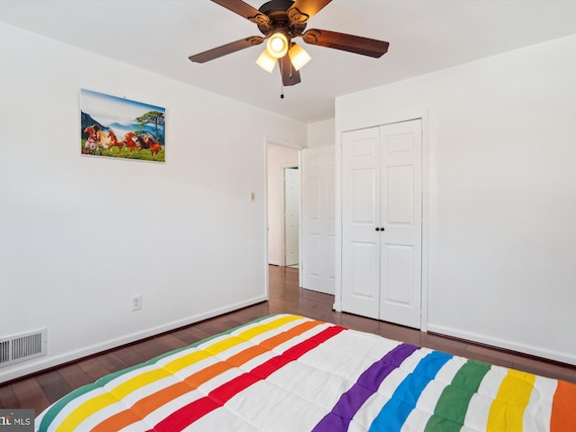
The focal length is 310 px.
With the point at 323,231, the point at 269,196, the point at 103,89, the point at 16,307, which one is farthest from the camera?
the point at 269,196

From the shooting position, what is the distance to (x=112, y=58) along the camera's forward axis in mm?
2663

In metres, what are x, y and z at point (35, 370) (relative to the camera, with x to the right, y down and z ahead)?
(-1.87, 1.15, 2.29)

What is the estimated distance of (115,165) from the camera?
272 cm

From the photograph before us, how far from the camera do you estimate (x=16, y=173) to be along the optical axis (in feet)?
7.28

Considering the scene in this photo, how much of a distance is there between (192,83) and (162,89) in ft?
1.10

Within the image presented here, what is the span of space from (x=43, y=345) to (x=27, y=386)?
287 mm

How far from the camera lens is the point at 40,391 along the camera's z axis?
210cm

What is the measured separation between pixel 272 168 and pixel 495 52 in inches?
171

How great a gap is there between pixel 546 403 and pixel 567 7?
2.42m

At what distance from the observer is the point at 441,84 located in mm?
2943

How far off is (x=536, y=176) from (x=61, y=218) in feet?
12.6

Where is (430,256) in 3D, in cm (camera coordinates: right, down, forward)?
(141, 40, 304)

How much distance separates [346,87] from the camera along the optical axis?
334 cm

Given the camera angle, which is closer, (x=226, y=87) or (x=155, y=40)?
(x=155, y=40)

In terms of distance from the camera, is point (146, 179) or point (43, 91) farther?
point (146, 179)

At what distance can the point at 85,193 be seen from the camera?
8.33 feet

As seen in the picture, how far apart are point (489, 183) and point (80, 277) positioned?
358cm

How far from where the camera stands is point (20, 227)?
224 cm

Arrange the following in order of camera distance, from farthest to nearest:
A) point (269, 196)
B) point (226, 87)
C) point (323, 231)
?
point (269, 196)
point (323, 231)
point (226, 87)

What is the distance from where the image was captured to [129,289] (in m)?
2.82

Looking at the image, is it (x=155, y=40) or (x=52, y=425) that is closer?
(x=52, y=425)

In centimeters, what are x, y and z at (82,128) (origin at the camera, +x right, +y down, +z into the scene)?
(-167, -71, 250)
